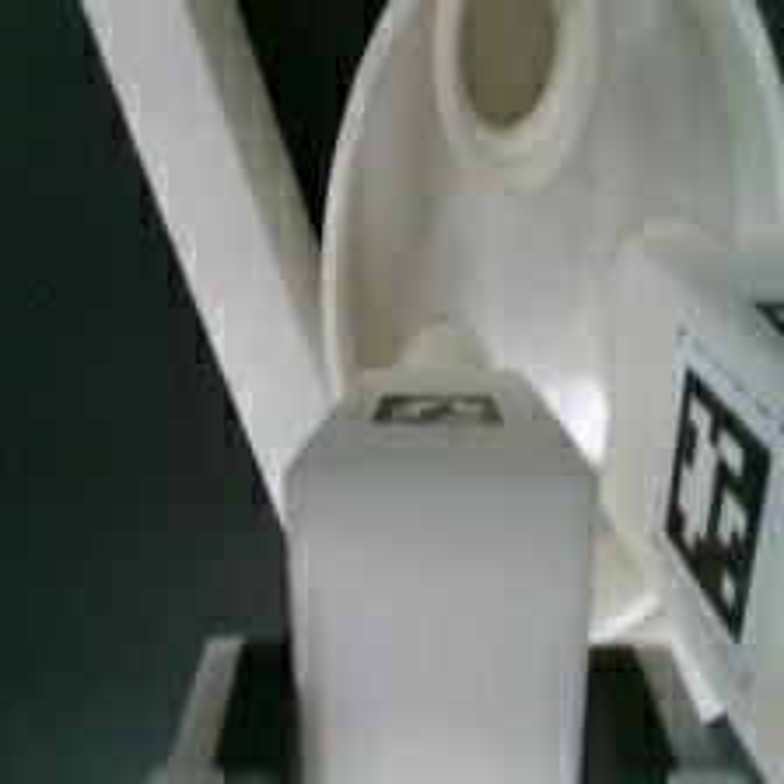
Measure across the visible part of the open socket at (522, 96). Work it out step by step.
True span ≈ 3.5 cm
Endpoints: (439, 96), (589, 96)
Apparent span = 589 - 439 = 150 px
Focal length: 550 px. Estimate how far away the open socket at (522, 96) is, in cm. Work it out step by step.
Depth = focal length × true span / apparent span = 550 × 3.5 / 150 = 12.8 cm
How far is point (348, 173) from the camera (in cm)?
12.3
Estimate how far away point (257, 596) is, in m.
0.184
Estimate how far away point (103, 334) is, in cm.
16.8
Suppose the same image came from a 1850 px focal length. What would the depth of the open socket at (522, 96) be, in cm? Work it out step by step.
Depth = focal length × true span / apparent span = 1850 × 3.5 / 150 = 43.2 cm
